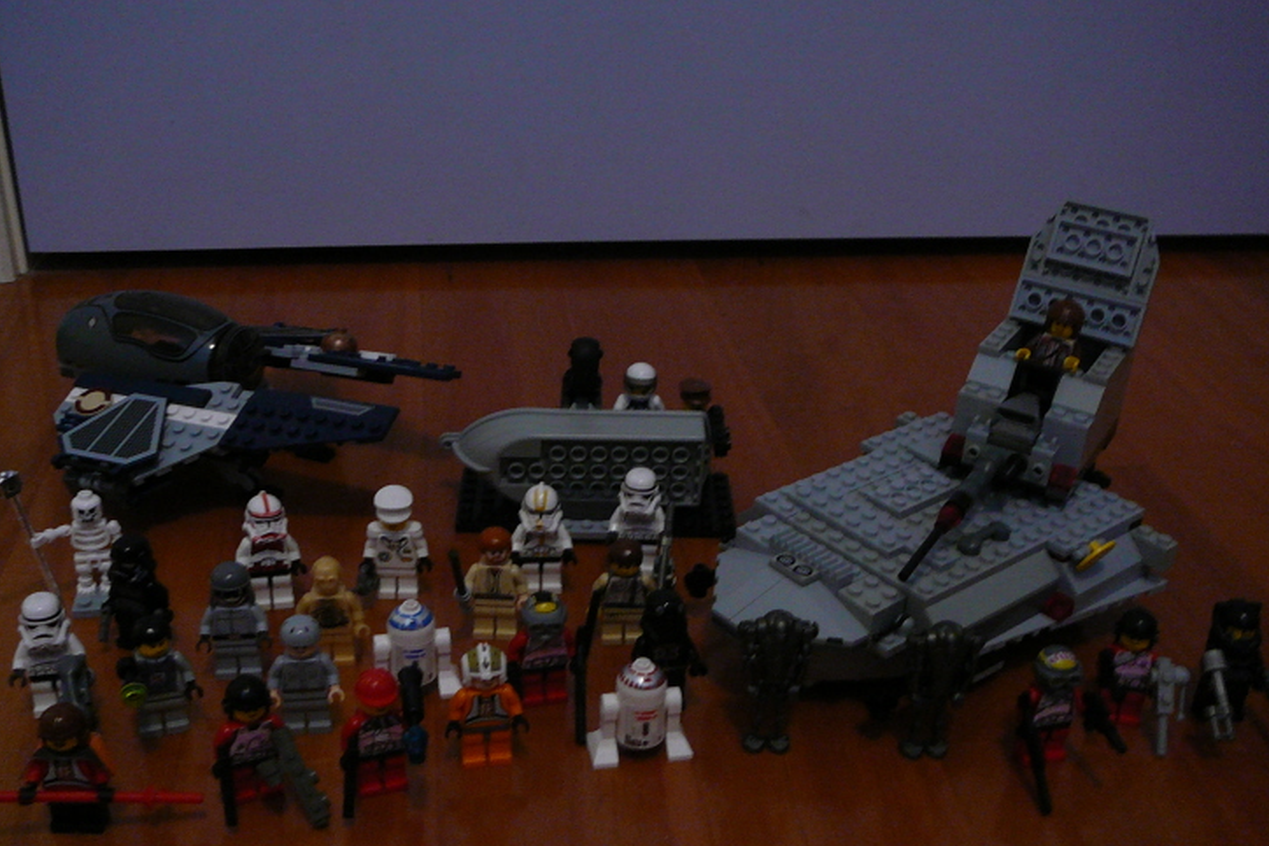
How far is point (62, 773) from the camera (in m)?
0.395
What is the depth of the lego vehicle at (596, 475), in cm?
57.9
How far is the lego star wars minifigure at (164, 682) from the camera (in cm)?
44.4
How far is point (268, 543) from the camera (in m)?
0.524
